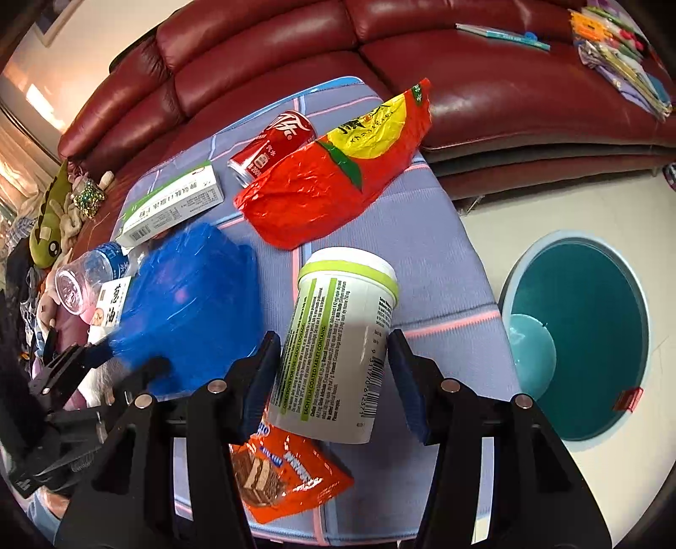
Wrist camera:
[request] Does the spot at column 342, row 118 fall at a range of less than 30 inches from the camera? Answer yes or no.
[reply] yes
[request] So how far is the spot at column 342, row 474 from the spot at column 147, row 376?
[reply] A straight line from the spot at column 342, row 474 to the spot at column 147, row 376 would be 5.4 inches long.
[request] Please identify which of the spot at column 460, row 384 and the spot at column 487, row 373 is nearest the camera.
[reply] Of the spot at column 460, row 384 and the spot at column 487, row 373, the one in front from the camera's view is the spot at column 460, row 384.
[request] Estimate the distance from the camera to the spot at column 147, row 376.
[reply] The range from the camera to the spot at column 147, row 376 is 4.6 inches.
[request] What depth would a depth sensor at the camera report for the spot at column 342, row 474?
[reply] The z-distance from the camera to the spot at column 342, row 474 is 5.2 inches.
